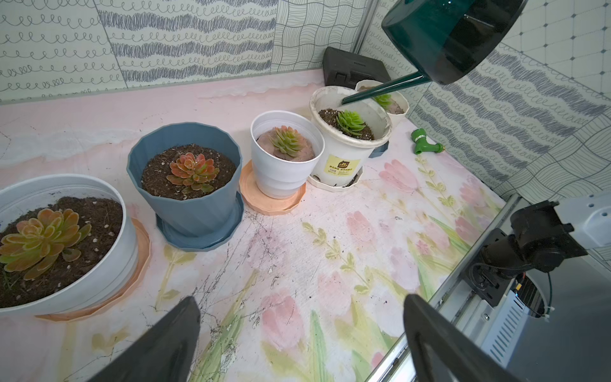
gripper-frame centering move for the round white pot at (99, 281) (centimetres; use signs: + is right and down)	(-20.3, 9.0)
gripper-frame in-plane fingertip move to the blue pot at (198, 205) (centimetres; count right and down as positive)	(-12.5, 5.0)
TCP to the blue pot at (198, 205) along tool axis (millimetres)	161
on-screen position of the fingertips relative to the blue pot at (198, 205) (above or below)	below
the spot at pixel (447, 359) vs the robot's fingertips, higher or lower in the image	lower
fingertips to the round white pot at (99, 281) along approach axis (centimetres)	9.0
